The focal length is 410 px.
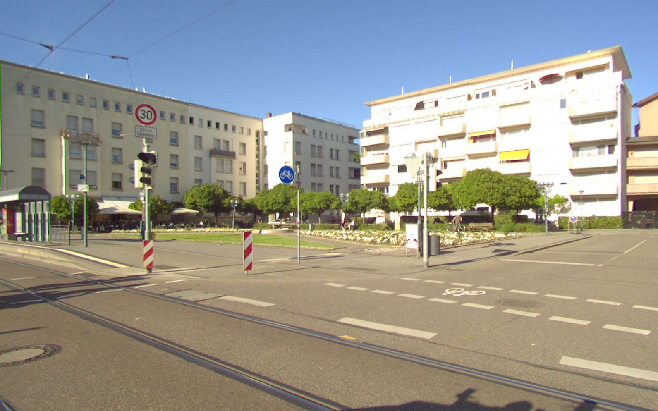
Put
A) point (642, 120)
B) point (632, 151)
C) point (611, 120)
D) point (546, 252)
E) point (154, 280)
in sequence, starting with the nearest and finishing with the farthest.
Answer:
point (154, 280)
point (546, 252)
point (611, 120)
point (632, 151)
point (642, 120)

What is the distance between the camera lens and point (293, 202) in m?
49.0

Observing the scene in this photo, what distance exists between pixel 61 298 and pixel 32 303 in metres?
0.44

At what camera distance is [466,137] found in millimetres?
52408

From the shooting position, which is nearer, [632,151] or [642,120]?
[632,151]

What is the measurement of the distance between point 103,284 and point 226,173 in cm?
5832

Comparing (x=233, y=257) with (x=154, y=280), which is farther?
(x=233, y=257)

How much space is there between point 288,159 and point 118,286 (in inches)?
2367

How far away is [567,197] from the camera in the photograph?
44.7 m

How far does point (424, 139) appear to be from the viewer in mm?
56548

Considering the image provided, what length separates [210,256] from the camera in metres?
16.8

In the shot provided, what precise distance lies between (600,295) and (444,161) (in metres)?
48.6

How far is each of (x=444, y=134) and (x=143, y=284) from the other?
160 ft

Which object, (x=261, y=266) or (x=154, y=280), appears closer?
(x=154, y=280)

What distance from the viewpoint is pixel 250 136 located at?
235 ft

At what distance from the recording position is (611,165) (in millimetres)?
40931

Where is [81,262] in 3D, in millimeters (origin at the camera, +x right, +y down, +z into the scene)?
(-8267, 1853, 14020)

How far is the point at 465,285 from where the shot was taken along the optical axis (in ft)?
29.7

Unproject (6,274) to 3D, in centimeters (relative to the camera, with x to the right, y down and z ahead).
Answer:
(-933, 195, 1217)

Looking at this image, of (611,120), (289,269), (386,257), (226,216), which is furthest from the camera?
(226,216)

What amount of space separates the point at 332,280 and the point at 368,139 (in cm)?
5253

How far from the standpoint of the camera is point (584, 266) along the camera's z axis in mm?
12650

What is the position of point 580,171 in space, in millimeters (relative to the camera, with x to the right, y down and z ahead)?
(27217, -3564, 43962)
